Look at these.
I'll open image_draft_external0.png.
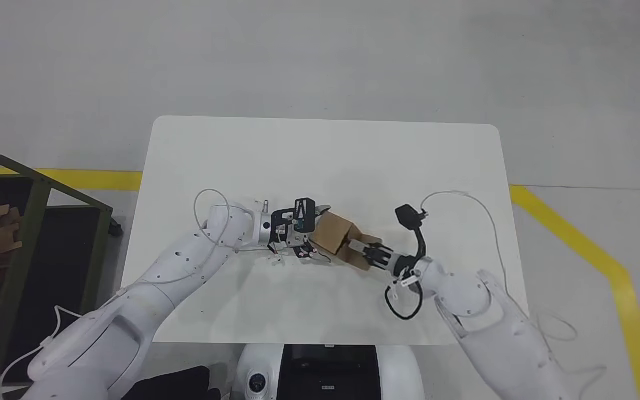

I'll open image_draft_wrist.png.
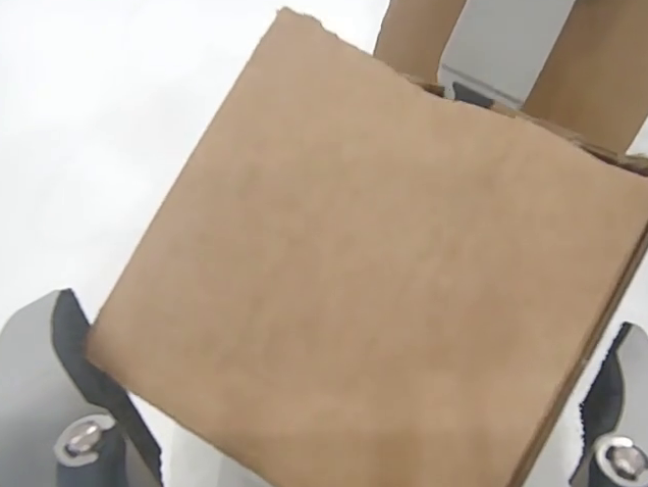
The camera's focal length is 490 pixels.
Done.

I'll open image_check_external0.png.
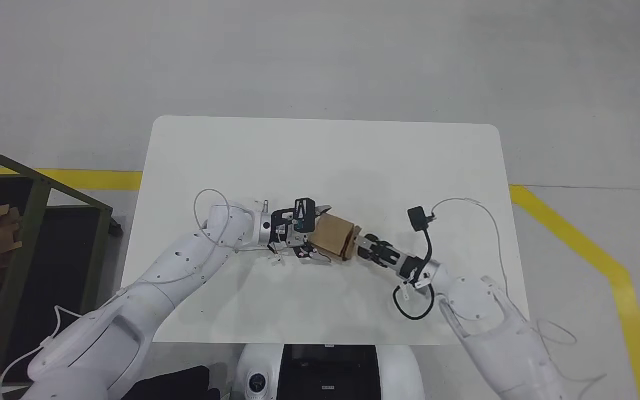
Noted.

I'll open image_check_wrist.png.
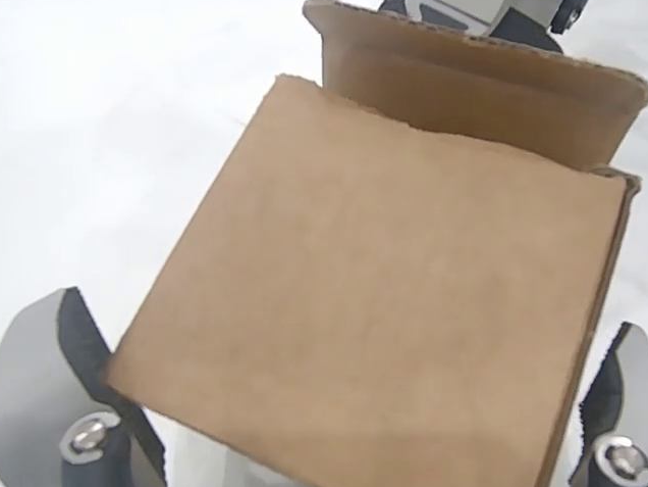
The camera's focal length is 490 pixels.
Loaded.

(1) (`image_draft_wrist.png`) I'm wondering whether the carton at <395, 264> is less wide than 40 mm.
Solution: no
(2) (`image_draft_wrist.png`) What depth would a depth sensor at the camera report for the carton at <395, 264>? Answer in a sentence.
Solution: The carton at <395, 264> lies at roughly 95 mm from the camera.
